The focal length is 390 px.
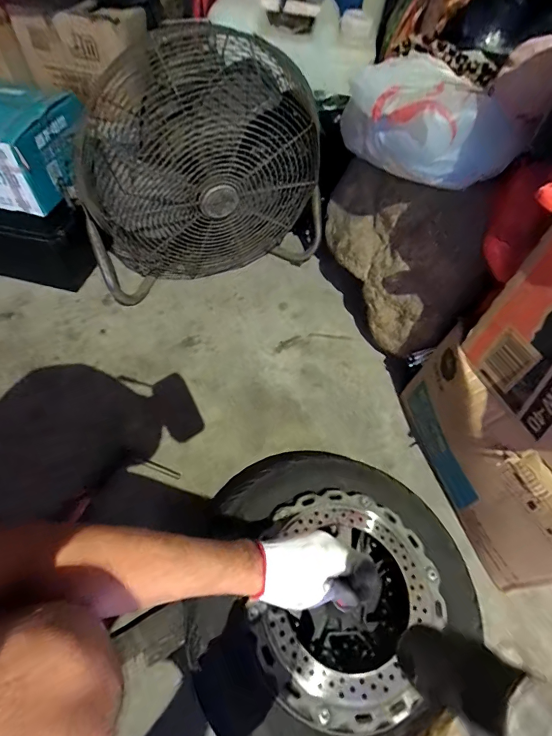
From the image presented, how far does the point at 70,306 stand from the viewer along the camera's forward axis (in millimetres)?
855

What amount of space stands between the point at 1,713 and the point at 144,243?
0.749 meters

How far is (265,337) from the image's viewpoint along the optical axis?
34.35 inches

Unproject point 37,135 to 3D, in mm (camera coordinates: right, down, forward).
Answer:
(-413, -404, 682)

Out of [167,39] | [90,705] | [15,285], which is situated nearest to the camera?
[90,705]

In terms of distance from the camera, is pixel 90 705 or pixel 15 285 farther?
pixel 15 285

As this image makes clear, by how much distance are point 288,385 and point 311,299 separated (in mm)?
257

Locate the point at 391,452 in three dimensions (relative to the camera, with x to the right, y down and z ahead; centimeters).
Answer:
(21.7, 15.9, 73.9)

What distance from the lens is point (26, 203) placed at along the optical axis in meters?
0.695

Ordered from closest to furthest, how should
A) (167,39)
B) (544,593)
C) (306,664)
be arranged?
1. (306,664)
2. (167,39)
3. (544,593)

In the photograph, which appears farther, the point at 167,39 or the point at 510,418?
the point at 167,39

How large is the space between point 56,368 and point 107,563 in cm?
55.6

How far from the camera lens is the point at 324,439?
746 millimetres

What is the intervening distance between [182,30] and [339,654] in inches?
37.82

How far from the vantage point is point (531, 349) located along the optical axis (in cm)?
48.3

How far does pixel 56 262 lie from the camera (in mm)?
862

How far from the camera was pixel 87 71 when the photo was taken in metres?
0.737

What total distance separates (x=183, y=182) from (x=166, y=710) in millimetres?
796

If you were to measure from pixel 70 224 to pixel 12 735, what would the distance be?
2.592ft

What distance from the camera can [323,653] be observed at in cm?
51.5

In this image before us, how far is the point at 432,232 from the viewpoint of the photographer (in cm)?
68.0

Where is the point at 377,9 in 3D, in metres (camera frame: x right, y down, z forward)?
(0.225, -0.799, 0.877)

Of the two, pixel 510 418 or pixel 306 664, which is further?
pixel 510 418
